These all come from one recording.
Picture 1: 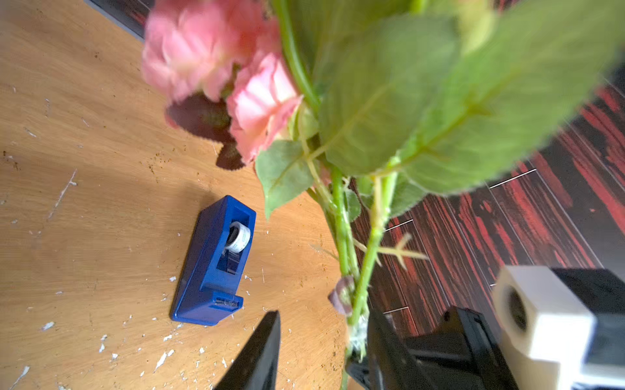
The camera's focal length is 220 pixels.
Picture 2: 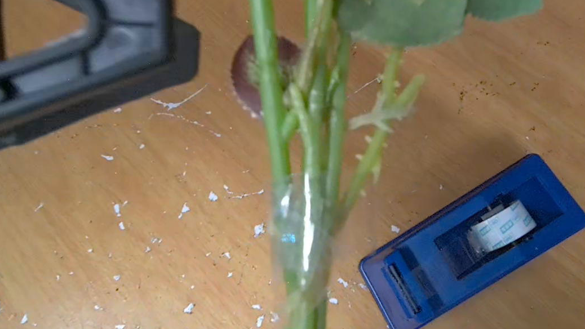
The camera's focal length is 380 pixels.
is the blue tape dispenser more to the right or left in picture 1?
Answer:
left
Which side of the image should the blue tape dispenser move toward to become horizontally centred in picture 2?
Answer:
left
